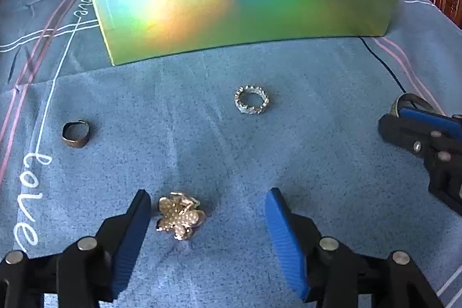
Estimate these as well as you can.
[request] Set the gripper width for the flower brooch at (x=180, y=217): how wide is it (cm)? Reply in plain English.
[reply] A gripper closing on the flower brooch at (x=180, y=217) needs an opening of about 2.3 centimetres.
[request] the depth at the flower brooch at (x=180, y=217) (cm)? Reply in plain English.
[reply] The flower brooch at (x=180, y=217) is at a depth of 11.8 centimetres.
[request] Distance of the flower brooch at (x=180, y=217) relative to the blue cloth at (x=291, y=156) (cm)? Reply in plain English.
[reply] distance from the blue cloth at (x=291, y=156) to the flower brooch at (x=180, y=217) is roughly 7.1 centimetres
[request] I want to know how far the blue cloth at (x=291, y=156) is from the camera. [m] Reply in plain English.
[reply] The z-distance from the camera to the blue cloth at (x=291, y=156) is 0.142 metres.
